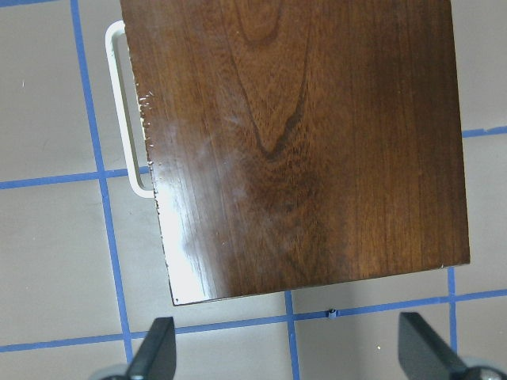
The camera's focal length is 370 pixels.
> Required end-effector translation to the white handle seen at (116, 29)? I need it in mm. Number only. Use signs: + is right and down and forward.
-142, -185, +199
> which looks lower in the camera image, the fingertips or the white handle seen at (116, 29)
the fingertips
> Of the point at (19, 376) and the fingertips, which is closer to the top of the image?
the fingertips
